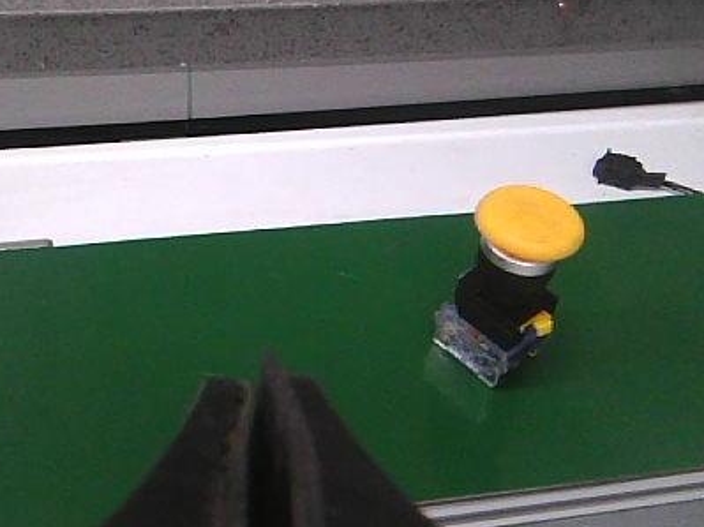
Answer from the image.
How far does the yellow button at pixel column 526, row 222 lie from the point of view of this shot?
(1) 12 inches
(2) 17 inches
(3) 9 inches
1
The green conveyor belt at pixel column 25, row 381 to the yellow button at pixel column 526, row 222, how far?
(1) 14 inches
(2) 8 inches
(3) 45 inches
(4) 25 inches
2
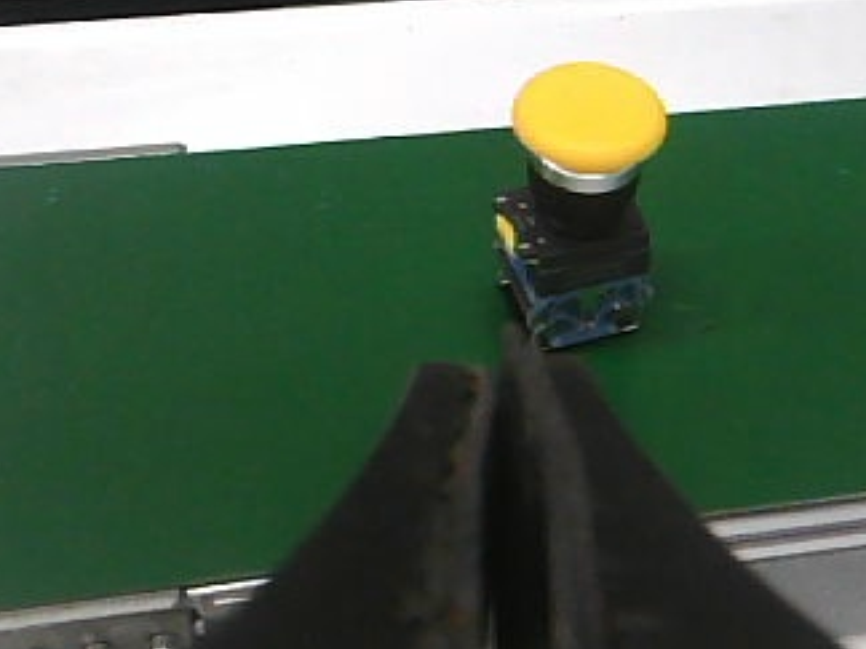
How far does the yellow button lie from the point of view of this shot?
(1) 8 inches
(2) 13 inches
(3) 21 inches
2
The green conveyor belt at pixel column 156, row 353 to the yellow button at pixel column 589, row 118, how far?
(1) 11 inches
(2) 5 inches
2
